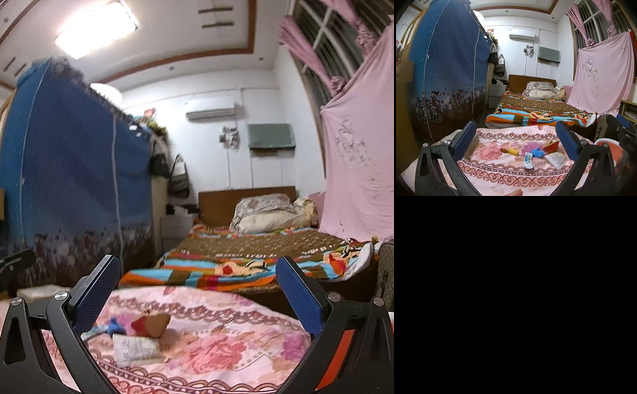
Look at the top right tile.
[INFO] nearest to cam (the blue fabric wardrobe at x=448, y=67|the white printed packet at x=556, y=160): white printed packet
[INFO] the spot at x=475, y=108 depth (from camera) (feet): 4.4
[INFO] camera depth of the spot at x=574, y=100 (feet): 5.1
[INFO] camera range to the spot at x=451, y=135 (feet): 0.8
[INFO] viewer distance to the spot at x=576, y=87 (feet): 5.2
[INFO] closer one (the spot at x=544, y=23, the spot at x=480, y=102): spot at x=480, y=102
[INFO] lens-to-spot at x=568, y=99 distance (feet): 5.6
